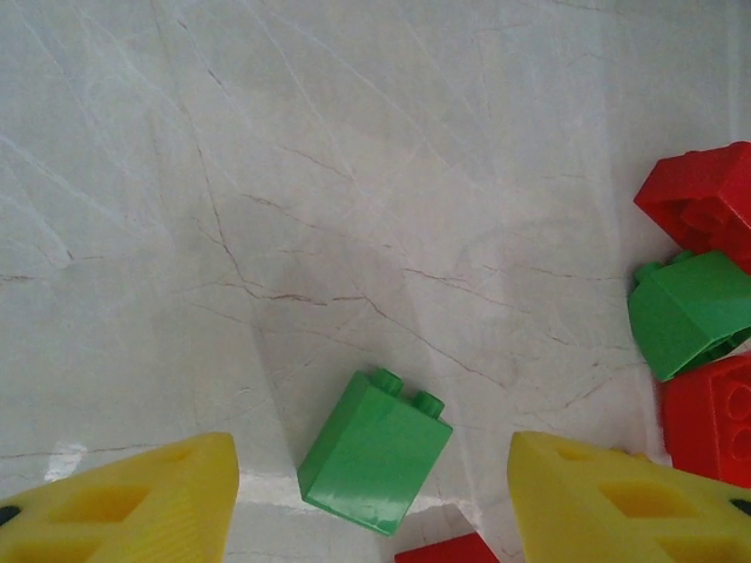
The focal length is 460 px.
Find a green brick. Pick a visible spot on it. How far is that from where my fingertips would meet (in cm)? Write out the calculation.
Where the fingertips would meet: pixel (372, 457), depth ≈ 9.3 cm
Green brick: pixel (364, 472), depth ≈ 13.3 cm
Forward = object depth - fingertip depth = 13.3 - 9.3 = 4.0 cm
Right of the fingertips ≈ -0.2 cm
Down from the fingertips ≈ 2.0 cm
Distance = √(forward² + right² + down²) = √(4.0² + (-0.2)² + 2.0²) = 4.5 cm
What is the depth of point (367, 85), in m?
0.14
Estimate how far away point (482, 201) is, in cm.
15.1
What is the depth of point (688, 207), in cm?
15.1
